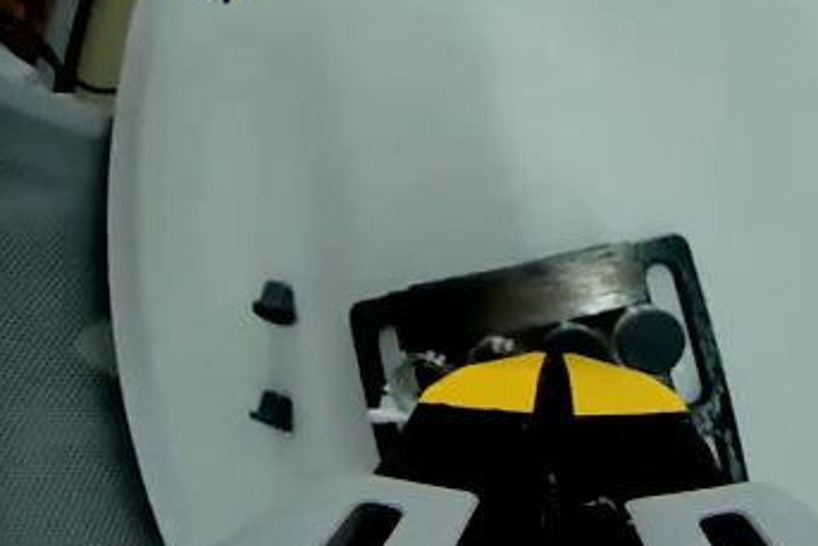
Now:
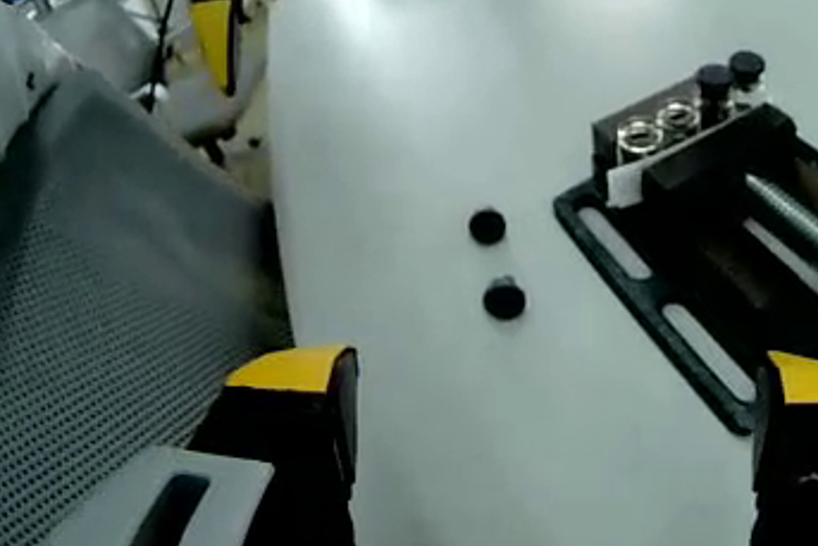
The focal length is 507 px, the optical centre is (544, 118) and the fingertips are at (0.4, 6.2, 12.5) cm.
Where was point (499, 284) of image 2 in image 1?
[279, 392]
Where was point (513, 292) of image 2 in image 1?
[286, 404]
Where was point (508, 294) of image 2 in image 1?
[282, 407]
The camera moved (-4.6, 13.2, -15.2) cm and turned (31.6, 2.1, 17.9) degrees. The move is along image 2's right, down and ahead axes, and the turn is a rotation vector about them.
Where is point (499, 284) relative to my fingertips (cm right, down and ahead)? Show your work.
Same point in image 1: (279, 392)
Lens distortion: too large to triangulate
Depth: about 21.2 cm
Right of the camera: about -1.9 cm
Down from the camera: about 7.2 cm
From the fingertips = (right, down, depth) - fingertips = (-1.9, 7.2, 21.2) - (0.4, 6.2, 12.5) = (-2.3, 1.0, 8.7) cm
Between the fingers? no
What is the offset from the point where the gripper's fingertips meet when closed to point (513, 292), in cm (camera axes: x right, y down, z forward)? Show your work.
Same point in image 1: (286, 404)
Lens distortion: too large to triangulate
Depth: about 21.1 cm
Right of the camera: about -1.3 cm
Down from the camera: about 7.5 cm
From the fingertips = (right, down, depth) - fingertips = (-1.3, 7.5, 21.1) - (0.4, 6.2, 12.5) = (-1.7, 1.3, 8.6) cm
Between the fingers? no
